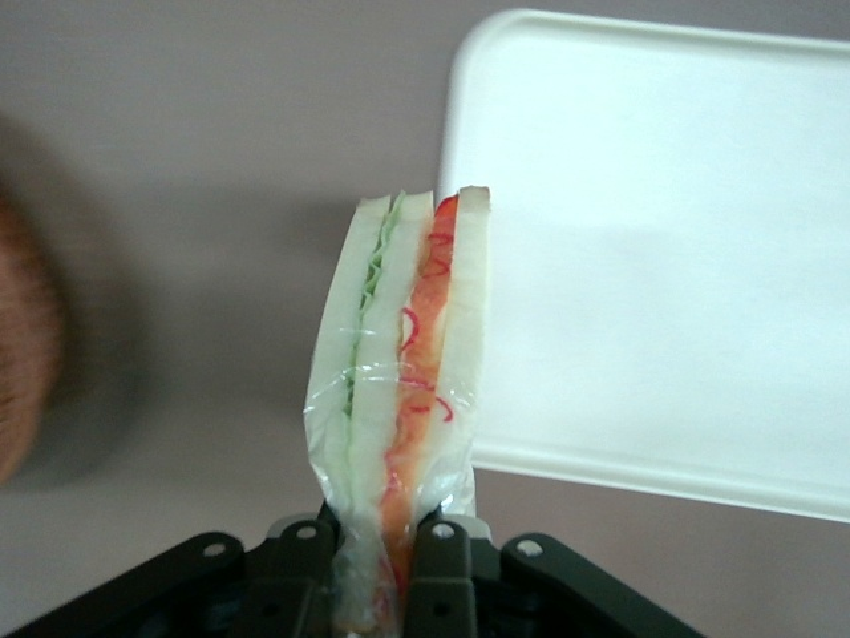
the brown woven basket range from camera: 291mm
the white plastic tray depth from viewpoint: 304mm
